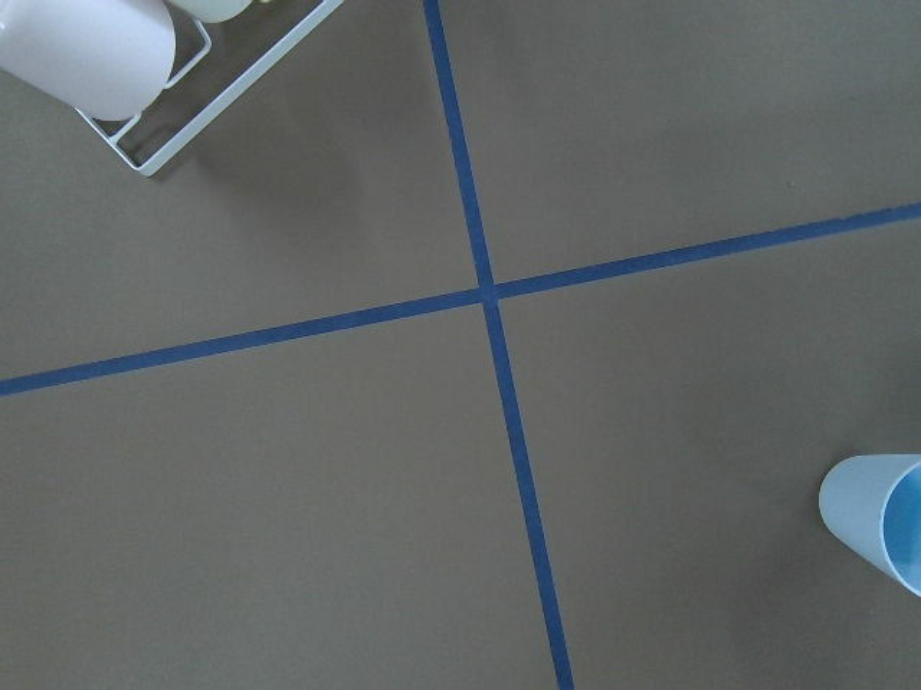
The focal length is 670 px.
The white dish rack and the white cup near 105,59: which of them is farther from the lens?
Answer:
The white dish rack
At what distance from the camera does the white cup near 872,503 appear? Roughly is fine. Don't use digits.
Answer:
Thirty-six centimetres
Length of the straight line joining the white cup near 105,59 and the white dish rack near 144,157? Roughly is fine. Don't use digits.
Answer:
Twelve centimetres
